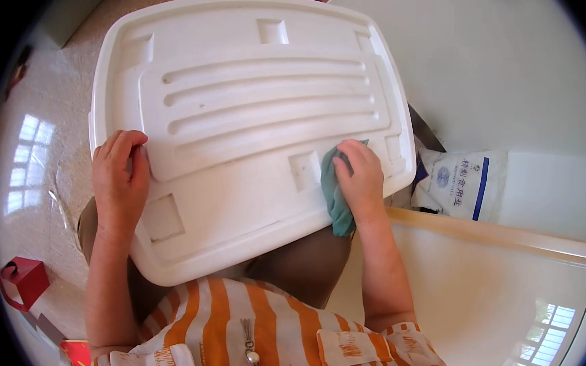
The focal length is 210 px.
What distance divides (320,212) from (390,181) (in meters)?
0.18

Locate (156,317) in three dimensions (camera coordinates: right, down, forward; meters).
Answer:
(-0.213, 0.197, 0.215)

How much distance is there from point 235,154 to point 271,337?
0.750 ft

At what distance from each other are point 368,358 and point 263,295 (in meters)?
0.15

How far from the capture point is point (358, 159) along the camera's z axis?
0.30 m

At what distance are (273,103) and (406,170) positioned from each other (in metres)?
0.33

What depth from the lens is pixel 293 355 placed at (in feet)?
0.45

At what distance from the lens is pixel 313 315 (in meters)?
0.20

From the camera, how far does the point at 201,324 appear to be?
15.0cm

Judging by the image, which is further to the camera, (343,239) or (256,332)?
(343,239)

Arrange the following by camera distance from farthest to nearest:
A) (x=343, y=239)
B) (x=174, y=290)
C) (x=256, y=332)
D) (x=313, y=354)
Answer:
(x=343, y=239) > (x=174, y=290) > (x=256, y=332) > (x=313, y=354)

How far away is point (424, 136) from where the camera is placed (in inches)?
38.03

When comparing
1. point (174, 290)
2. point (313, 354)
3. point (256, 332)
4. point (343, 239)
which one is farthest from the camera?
point (343, 239)

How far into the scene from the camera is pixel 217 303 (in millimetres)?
212

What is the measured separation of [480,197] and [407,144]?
0.68 meters

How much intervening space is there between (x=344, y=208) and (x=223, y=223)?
0.576 feet

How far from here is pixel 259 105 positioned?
11.33 inches

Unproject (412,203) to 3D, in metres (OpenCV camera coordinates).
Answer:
(0.641, 0.100, 0.983)

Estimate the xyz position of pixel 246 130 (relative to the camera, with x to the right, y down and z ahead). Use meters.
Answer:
(-0.066, -0.074, 0.283)

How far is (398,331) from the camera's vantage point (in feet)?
0.69

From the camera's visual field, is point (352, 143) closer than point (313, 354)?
No

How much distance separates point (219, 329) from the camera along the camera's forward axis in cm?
14.6

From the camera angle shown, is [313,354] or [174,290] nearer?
[313,354]
